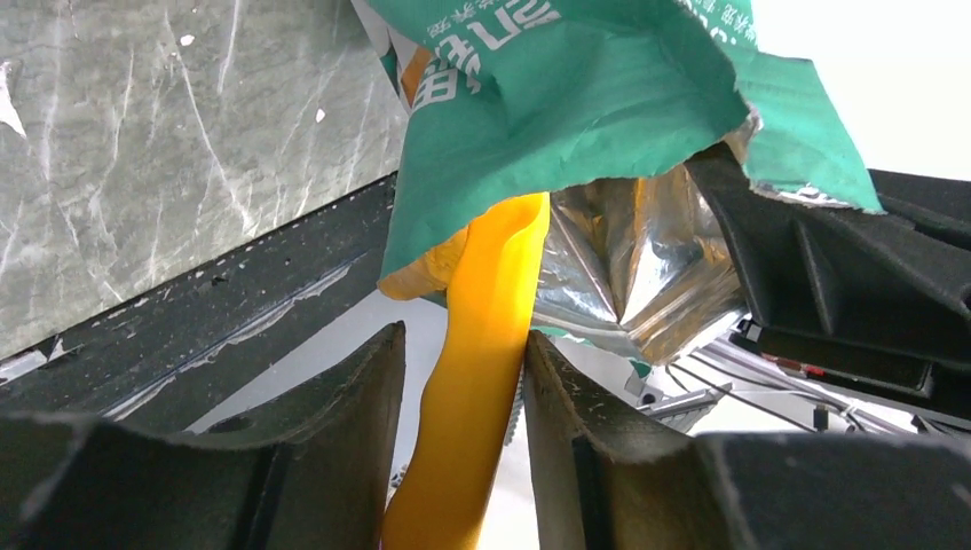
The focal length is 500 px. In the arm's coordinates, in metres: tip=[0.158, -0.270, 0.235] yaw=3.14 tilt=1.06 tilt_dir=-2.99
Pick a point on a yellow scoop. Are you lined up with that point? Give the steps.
Yellow scoop: at (436, 509)
Going straight down, the gripper lands at: (57, 150)
Offset right in the image ≈ -0.043 m (measured in the arm's xy plane; from this camera angle, the point appears right of the landing spot)
Offset up in the image ≈ -0.010 m
Image right, in the arm's axes = (cos(yaw), sin(yaw)) = (cos(3.14), sin(3.14)) = (-1.000, 0.002)
Image up, in the arm's axes = (-sin(yaw), cos(yaw)) = (-0.002, -1.000)
Move = offset right × image right + offset up × image up = -0.043 × (-1.000, 0.002) + (-0.010) × (-0.002, -1.000) = (0.043, 0.010) m
Goal = tip + move = (0.158, -0.270) + (0.043, 0.010) = (0.201, -0.260) m
Distance to move = √(0.043² + 0.010²) = 0.044 m
Lined up (within 0.02 m)? 0.044 ≥ 0.02, so no
